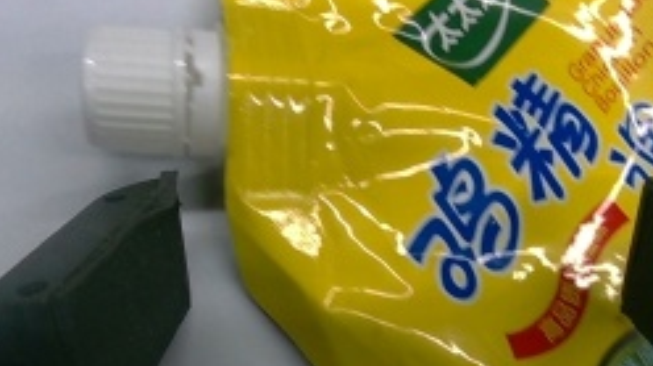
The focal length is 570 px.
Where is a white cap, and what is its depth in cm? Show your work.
Location: (151, 67)
Endpoints: (85, 93), (225, 93)
Size in pixels = 225 − 85 = 140 px
Physical size ≈ 2.2 cm
Distance = focal length × physical size ÷ size in pixels = 570 × 2.2 ÷ 140 = 9.0 cm
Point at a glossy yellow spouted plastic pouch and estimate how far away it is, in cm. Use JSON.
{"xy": [485, 72], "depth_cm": 11.1}
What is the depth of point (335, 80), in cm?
10.2
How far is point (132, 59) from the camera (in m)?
0.093
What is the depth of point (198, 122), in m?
0.095
